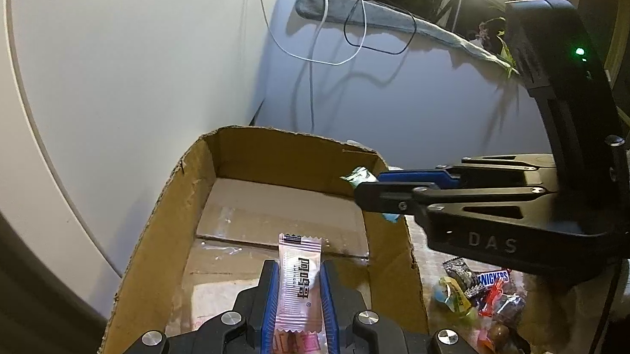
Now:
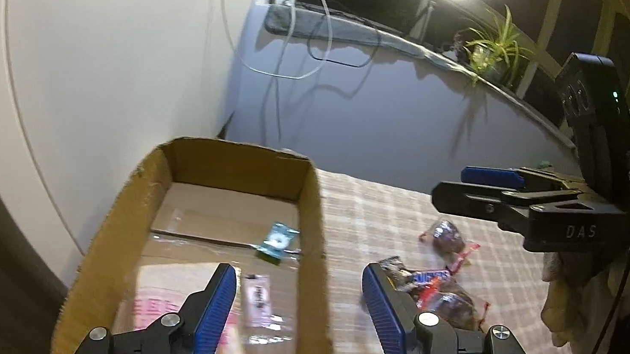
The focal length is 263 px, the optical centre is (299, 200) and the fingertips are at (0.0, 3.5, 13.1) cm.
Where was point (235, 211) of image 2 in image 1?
[293, 211]
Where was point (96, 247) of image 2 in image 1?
[137, 261]
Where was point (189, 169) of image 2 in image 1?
[236, 163]
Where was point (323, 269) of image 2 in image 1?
[415, 277]
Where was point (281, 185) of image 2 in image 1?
[341, 180]
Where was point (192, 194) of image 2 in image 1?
[240, 192]
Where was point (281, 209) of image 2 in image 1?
[343, 207]
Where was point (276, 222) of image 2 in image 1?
[340, 222]
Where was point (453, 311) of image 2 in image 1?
[516, 313]
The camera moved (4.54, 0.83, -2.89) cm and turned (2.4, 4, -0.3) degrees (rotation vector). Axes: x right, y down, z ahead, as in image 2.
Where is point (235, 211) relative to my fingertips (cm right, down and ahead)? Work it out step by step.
In image 1: (293, 211)
Lens distortion: small
Without the rotation = (293, 211) rotated by (-2.4, -4, 0.3) degrees = (274, 222)
Disparity in x = 274 - 235 = 39 px
Pixels from centre = 274 - 299 = -25 px
Depth = (focal length · move right - pixels from centre · move ahead) / disparity = (263 · 4.54 - (-25) · (-2.89)) / 39 = (1194.02 - 72.25) / 39 = 1121.77 / 39 = 28.8 cm
Right of the camera = (x - centre x) · depth / focal length = (235 - 299) · 28.8 / 263 = -7.0 cm
Down from the camera = (y - centre y) · depth / focal length = (211 - 200) · 28.8 / 263 = 1.2 cm
Offset = (right, down, depth) - fingertips = (-7.0, 1.2, 28.8) - (0.0, 3.5, 13.1) = (-7.0, -2.3, 15.7) cm
If I closed now, would that point be between the fingertips? no
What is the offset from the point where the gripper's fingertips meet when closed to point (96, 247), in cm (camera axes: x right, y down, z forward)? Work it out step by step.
In image 1: (137, 261)
Lens distortion: large, but it mostly cancels out here
Without the rotation = (137, 261) rotated by (-2.4, -4, 0.3) degrees = (108, 275)
Disparity in y = 275 - 247 = 28 px
Pixels from centre = 275 - 200 = 75 px
Depth = (focal length · move down - pixels from centre · move ahead) / disparity = (263 · 0.83 - 75 · (-2.89)) / 28 = (218.29 - (-216.75)) / 28 = 435.04 / 28 = 15.5 cm
Right of the camera ≈ -15.7 cm
Down from the camera ≈ 3.6 cm
Offset = (right, down, depth) - fingertips = (-15.7, 3.6, 15.5) - (0.0, 3.5, 13.1) = (-15.7, 0.1, 2.4) cm
If I closed now, would that point be between the fingertips? no
